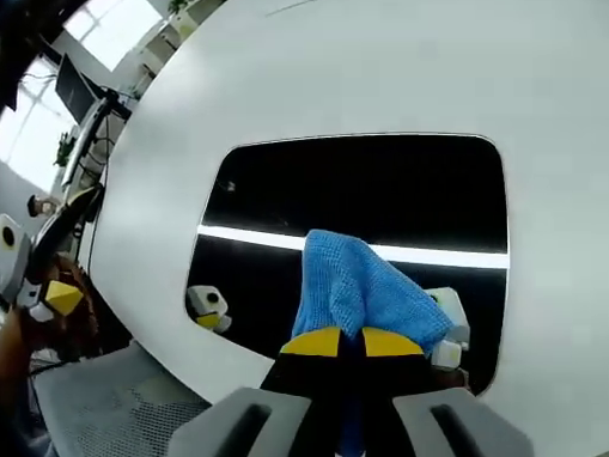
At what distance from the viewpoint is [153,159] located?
327 millimetres

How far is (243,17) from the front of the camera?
1.388 feet

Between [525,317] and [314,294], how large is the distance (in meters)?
0.119

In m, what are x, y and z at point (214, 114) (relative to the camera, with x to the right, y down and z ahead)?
(-0.116, -0.140, 0.280)

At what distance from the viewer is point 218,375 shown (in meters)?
0.166

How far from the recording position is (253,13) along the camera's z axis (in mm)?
408

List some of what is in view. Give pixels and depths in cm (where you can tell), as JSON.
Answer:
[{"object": "dark rectangular mirror", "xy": [347, 200]}, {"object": "blue cleaning cloth", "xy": [359, 290], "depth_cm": 11.4}]

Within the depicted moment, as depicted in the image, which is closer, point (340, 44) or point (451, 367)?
point (451, 367)

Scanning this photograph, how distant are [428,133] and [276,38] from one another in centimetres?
29.0

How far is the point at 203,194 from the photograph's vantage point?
0.765 ft

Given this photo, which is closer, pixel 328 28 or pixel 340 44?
pixel 340 44

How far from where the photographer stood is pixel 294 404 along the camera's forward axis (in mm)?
56

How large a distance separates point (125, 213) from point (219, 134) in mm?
221

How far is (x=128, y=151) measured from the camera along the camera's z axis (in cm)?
42.3

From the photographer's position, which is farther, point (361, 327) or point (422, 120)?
point (422, 120)

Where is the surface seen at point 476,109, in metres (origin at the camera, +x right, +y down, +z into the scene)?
(0.123, -0.086, 0.136)

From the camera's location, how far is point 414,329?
0.098 meters

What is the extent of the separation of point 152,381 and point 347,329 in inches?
9.67
